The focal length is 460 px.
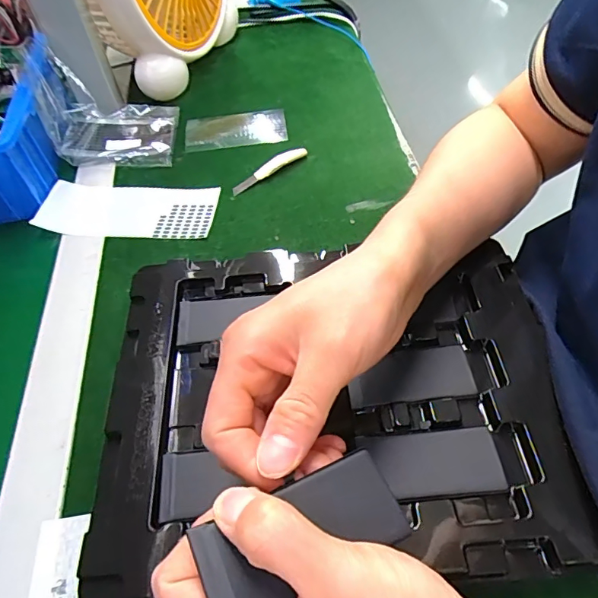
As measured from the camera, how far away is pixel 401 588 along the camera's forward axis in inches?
5.82

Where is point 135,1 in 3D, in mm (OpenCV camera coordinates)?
(-162, -294, 459)

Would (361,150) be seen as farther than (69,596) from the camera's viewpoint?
Yes

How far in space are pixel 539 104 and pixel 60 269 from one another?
1.294ft

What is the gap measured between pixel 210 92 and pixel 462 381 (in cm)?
44.6

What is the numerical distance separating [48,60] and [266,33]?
30.1 centimetres

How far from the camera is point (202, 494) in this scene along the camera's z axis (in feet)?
0.841

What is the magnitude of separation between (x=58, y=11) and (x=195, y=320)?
1.105ft

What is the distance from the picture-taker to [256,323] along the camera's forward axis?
203mm

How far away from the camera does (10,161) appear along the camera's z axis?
39.2 cm

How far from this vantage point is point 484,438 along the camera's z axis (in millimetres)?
263

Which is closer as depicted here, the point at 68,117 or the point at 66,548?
the point at 66,548

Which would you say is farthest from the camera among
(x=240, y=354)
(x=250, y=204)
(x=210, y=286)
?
(x=250, y=204)

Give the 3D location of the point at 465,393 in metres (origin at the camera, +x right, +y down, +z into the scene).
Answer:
(0.102, 0.058, 0.283)

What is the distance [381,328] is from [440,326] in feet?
0.414

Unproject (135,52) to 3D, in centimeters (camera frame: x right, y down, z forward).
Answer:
(-18.2, -27.6, 51.8)

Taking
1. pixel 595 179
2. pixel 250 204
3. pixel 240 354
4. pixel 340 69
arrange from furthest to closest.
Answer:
1. pixel 340 69
2. pixel 250 204
3. pixel 595 179
4. pixel 240 354

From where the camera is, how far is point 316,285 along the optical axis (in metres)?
0.215

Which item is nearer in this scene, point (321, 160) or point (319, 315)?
point (319, 315)

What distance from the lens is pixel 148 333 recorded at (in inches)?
12.38

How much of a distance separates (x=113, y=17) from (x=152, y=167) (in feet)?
0.512

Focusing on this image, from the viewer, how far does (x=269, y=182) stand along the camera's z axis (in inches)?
17.65

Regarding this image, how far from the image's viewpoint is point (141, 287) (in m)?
0.335
